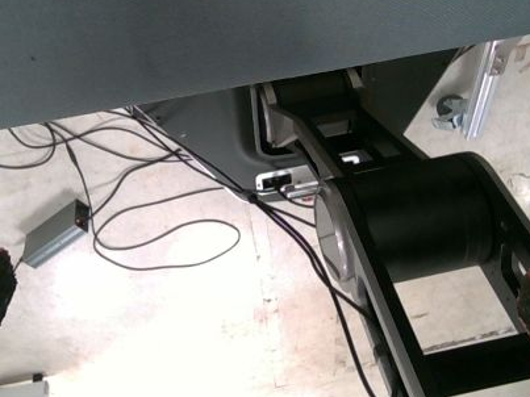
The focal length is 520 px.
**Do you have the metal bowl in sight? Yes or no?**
No.

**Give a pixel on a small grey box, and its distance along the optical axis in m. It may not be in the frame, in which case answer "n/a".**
[57, 233], 1.33 m

